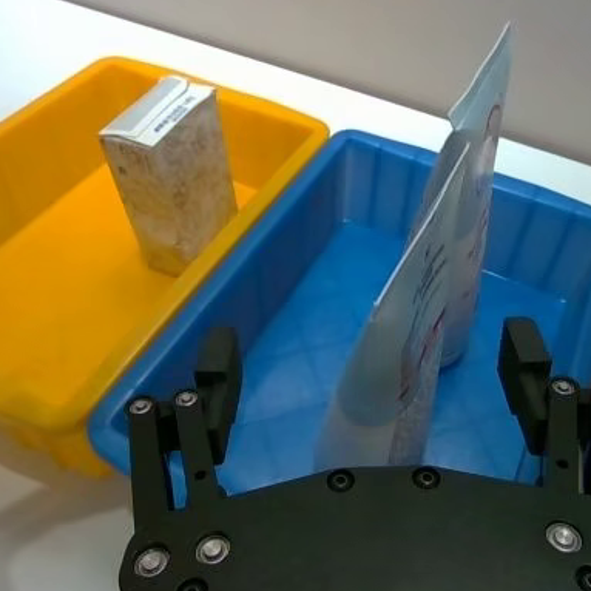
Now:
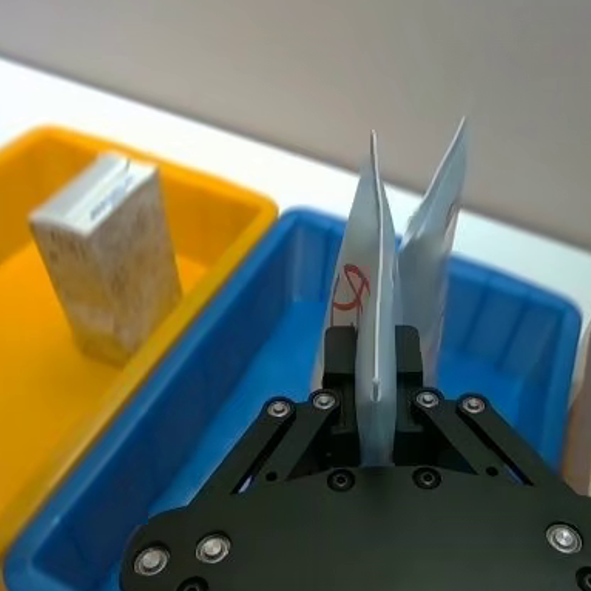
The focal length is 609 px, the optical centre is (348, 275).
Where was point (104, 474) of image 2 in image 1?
[171, 357]
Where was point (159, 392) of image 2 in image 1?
[219, 290]
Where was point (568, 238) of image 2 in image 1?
out of view
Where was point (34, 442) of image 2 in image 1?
[108, 343]
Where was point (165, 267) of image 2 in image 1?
[223, 186]
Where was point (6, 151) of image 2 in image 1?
[76, 81]
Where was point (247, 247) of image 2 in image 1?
[299, 165]
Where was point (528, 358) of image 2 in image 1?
[572, 276]
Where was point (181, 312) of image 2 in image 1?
[238, 221]
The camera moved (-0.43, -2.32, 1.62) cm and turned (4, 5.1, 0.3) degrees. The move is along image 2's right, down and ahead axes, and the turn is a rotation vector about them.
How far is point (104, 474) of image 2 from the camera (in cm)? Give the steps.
Same point in image 1: (171, 357)
Lens distortion: small
Without the rotation = (171, 357) rotated by (-4, -5.1, -0.3) degrees = (108, 405)
Parallax in y = 405 - 474 = -69 px
Pixels from centre = 405 - 275 = 130 px
Depth = (focal length * move down - pixels from centre * move ahead) / parallax = (609 * (-2.32) - 130 * 1.62) / (-69) = (-1412.88 - 210.6) / (-69) = -1623.48 / (-69) = 23.5 cm
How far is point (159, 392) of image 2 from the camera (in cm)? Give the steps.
Same point in image 1: (219, 290)
Lens distortion: small
Without the rotation = (219, 290) rotated by (-4, -5.1, -0.3) degrees = (161, 334)
Parallax in y = 334 - 392 = -58 px
Pixels from centre = 334 - 275 = 59 px
Depth = (focal length * move down - pixels from centre * move ahead) / parallax = (609 * (-2.32) - 59 * 1.62) / (-58) = (-1412.88 - 95.58) / (-58) = -1508.46 / (-58) = 26.0 cm
